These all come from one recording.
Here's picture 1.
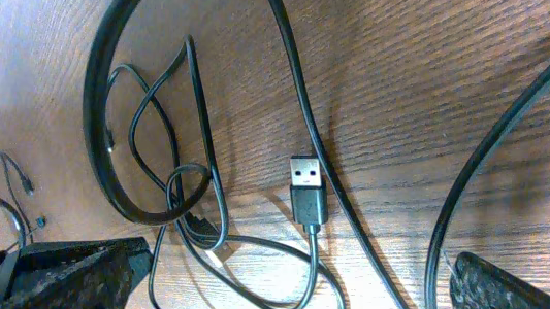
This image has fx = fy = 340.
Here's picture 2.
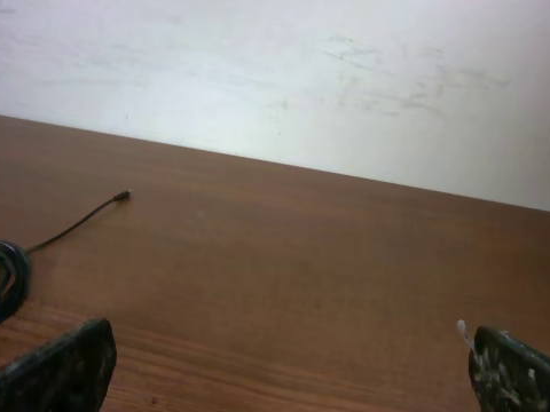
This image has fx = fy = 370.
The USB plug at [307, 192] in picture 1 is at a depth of 14.2 centimeters.
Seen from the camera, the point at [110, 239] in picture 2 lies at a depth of 40.4 centimeters.
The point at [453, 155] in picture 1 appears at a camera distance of 10.3 centimeters.
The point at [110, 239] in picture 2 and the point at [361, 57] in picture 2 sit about 41.6 centimeters from each other.
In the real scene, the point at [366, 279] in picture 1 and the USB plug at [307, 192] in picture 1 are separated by 4.6 centimeters, point to point.
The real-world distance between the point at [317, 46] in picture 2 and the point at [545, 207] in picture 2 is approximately 46.2 centimeters.
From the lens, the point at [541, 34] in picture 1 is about 7.9 centimeters away.
